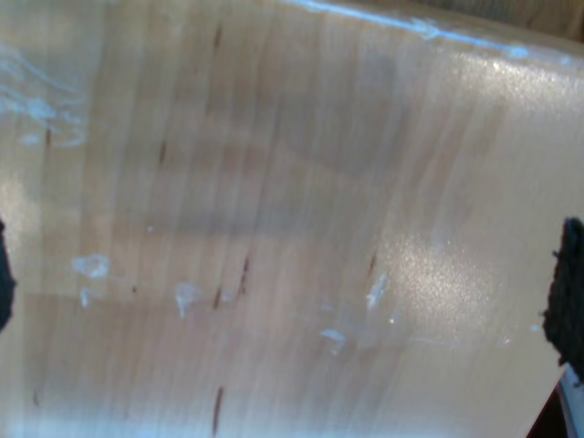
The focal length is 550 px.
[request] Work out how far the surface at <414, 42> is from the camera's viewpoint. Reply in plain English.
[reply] Depth: 113mm.
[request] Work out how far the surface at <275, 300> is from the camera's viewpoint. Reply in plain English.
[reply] Depth: 136mm.
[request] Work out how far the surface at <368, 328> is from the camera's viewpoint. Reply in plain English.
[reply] Depth: 144mm.
